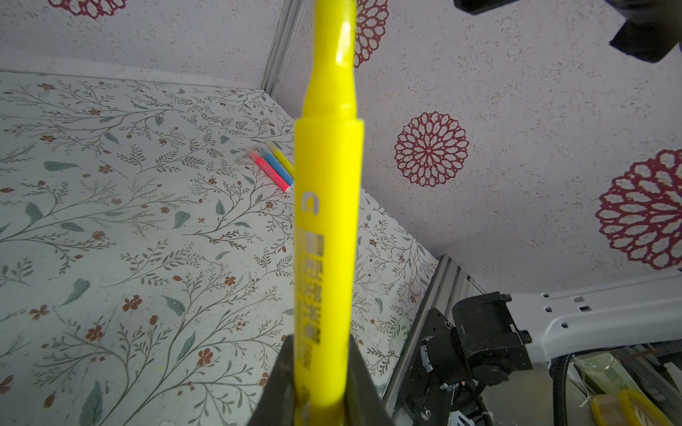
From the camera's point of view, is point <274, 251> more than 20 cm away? Yep.
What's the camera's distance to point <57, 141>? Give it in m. 0.337 m.
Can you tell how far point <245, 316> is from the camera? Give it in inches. 12.0 in.
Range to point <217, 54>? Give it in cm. 63.7 cm.
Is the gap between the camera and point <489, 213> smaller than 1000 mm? Yep.
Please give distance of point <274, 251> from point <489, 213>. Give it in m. 0.496 m.
